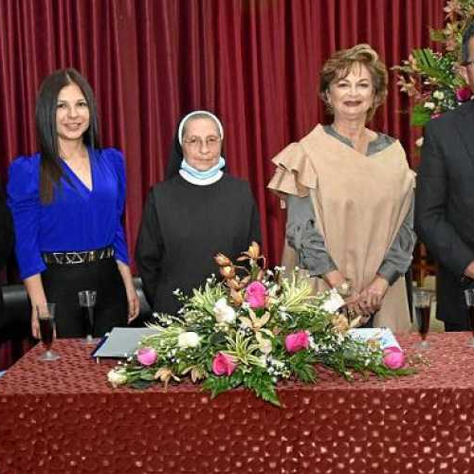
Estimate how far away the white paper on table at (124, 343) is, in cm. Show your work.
Edges: (92, 356), (156, 330)
Actual size ≈ 20.7 cm
Size in pixels = √((156 - 92)² + (356 - 330)²) = 69 px
Focal length ≈ 770 px
Distance from the camera = focal length × actual size / size in pixels = 770 × 20.7 / 69 = 231.0 cm
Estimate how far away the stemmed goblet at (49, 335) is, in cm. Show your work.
Edges: (47, 303), (51, 360)
Actual size ≈ 16.7 cm
Size in pixels = √((51 - 47)² + (360 - 303)²) = 57 px
Distance from the camera = focal length × actual size / size in pixels = 770 × 16.7 / 57 = 225.6 cm
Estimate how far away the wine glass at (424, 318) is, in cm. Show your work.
Edges: (422, 288), (422, 348)
Actual size ≈ 17.2 cm
Size in pixels = 348 - 288 = 60 px
Distance from the camera = focal length × actual size / size in pixels = 770 × 17.2 / 60 = 220.7 cm
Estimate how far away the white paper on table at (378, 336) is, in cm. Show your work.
Edges: (352, 337), (396, 337)
Actual size ≈ 12.7 cm
Size in pixels = 396 - 352 = 44 px
Distance from the camera = focal length × actual size / size in pixels = 770 × 12.7 / 44 = 222.2 cm
